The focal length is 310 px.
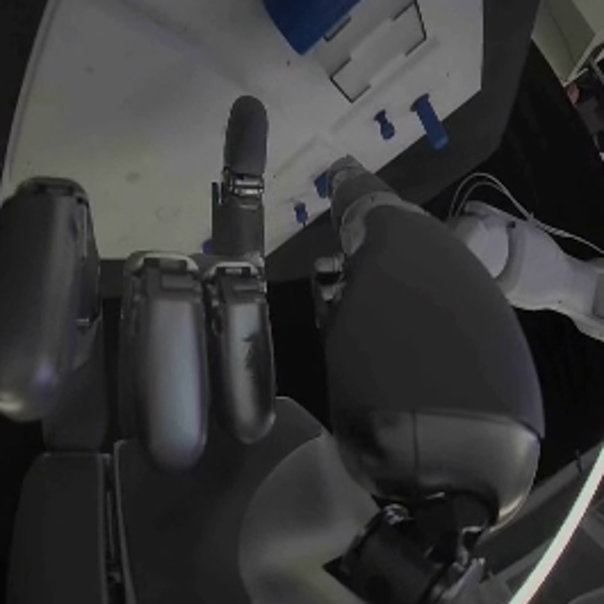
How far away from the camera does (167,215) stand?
24.7 centimetres

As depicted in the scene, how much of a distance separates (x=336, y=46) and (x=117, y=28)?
0.12m

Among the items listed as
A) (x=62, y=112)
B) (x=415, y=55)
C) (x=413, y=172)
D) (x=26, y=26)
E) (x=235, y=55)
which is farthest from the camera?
(x=413, y=172)

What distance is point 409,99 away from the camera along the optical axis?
249mm

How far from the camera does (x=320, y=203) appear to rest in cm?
37.8

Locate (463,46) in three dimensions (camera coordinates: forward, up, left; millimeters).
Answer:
(217, 176, -154)

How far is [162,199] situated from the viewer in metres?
0.21

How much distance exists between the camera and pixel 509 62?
0.28 metres

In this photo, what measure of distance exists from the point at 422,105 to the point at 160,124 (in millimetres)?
231

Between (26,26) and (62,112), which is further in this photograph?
(62,112)

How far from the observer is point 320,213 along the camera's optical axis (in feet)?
1.36

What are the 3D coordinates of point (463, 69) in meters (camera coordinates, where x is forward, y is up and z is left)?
(0.251, 0.179, -0.171)

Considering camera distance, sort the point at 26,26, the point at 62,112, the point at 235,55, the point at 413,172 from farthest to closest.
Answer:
the point at 413,172 > the point at 235,55 > the point at 62,112 > the point at 26,26

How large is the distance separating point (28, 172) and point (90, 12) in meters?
0.09

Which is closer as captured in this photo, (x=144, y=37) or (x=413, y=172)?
(x=144, y=37)

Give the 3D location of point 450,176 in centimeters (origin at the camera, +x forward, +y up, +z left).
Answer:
(60.0, 20.3, -32.5)

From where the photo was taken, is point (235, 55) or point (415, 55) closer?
point (235, 55)

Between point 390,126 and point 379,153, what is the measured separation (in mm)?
87

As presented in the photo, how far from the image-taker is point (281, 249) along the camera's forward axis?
0.49 m

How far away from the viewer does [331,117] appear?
232 millimetres

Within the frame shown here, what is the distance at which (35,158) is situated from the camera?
115 mm

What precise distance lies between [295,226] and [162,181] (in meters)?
0.25

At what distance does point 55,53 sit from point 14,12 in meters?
0.02
